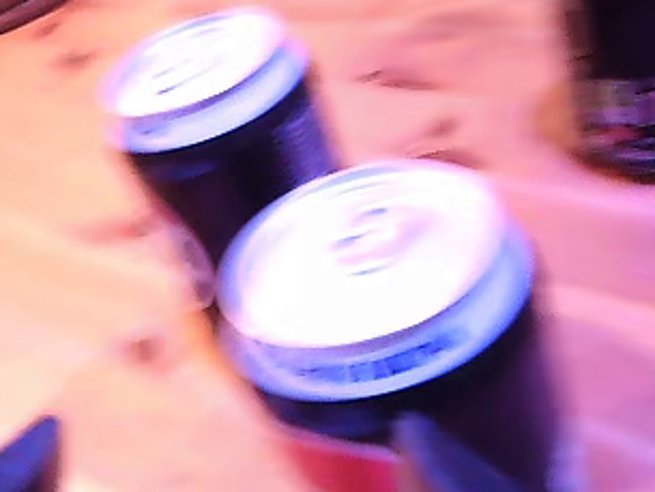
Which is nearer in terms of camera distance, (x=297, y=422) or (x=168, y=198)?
(x=297, y=422)

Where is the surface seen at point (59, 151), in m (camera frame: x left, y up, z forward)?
(0.147, 0.052, 0.520)

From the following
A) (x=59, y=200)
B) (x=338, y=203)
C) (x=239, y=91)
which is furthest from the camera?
(x=59, y=200)

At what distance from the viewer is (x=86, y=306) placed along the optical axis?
1.326 ft

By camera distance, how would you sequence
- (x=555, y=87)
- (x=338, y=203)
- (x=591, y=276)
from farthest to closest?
1. (x=555, y=87)
2. (x=591, y=276)
3. (x=338, y=203)

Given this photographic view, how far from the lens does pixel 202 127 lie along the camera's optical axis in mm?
268

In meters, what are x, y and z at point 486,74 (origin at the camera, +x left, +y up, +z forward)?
(-0.071, 0.077, 0.449)

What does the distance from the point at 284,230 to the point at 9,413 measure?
8.05 inches

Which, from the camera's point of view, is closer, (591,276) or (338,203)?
(338,203)

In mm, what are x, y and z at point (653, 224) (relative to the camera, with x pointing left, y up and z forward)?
(-109, 7, 344)

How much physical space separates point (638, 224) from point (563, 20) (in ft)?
0.242

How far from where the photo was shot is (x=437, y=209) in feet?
0.654

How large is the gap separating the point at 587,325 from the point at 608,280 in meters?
0.021

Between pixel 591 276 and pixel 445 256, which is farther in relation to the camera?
pixel 591 276

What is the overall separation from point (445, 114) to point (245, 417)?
0.570 ft

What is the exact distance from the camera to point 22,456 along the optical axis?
11.2cm

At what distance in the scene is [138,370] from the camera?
36.3 centimetres

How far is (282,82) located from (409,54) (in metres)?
0.219

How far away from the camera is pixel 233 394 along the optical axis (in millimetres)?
339

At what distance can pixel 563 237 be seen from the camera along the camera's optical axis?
35.2 centimetres

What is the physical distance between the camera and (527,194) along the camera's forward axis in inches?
14.80

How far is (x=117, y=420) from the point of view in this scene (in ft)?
1.134

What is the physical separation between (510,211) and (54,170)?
25.2 cm
